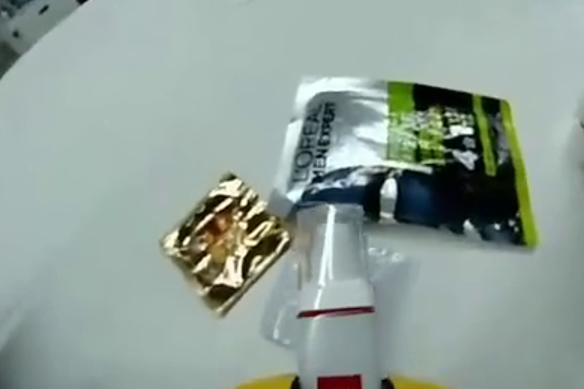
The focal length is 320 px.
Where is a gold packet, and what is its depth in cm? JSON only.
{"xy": [230, 239], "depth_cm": 17.8}
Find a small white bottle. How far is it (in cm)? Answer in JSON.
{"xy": [340, 370], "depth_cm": 10.2}
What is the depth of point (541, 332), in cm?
14.2
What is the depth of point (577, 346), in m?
0.135
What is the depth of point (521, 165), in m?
0.182
